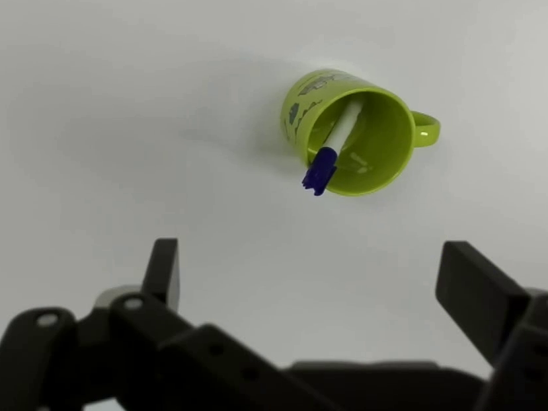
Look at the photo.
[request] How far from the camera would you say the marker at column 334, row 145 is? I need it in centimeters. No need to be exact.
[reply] 37 cm
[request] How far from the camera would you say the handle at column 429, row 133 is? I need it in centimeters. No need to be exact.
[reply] 39 cm
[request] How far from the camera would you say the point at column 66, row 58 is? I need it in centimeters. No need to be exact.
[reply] 39 cm
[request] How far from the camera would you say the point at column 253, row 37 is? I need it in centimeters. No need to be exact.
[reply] 41 cm
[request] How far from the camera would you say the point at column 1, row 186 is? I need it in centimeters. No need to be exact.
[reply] 42 cm
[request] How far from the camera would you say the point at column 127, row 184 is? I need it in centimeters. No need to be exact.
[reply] 44 cm
